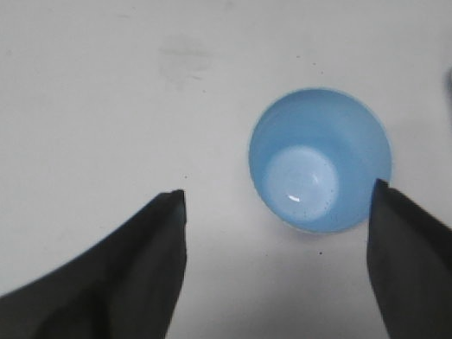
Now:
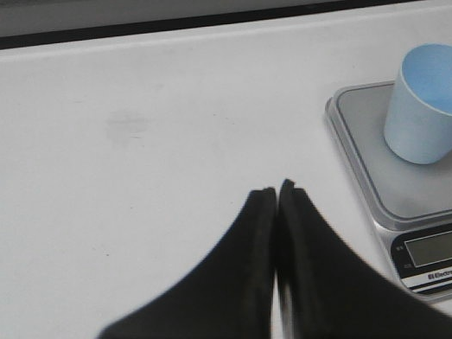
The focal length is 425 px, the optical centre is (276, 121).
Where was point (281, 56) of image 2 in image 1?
out of view
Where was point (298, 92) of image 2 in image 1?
[414, 35]
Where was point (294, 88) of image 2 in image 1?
[409, 29]
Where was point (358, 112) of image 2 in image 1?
out of view
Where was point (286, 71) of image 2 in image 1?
[401, 0]
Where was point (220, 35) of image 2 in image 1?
out of view
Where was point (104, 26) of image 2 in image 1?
out of view
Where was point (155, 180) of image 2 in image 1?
[218, 142]
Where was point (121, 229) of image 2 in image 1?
hidden
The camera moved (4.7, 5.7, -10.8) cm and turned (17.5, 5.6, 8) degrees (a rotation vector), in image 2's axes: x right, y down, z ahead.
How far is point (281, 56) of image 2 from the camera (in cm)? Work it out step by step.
In image 1: out of view, so can't triangulate
Depth by eye ≈ 48.6 cm
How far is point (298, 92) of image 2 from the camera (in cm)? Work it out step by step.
In image 1: (414, 35)
Lens distortion: small
Without the rotation = (414, 35) rotated by (-17.5, -5.6, -8) degrees = (363, 152)
Disparity in x = 363 - 298 = 65 px
Pixels from centre = 363 - 276 = 87 px
Depth = (focal length × move right - pixels from centre × move ahead) / disparity = (425 × 4.7 - 87 × (-10.8)) / 65 = (1997.5 - (-939.6)) / 65 = 2937.1 / 65 = 45.2 cm
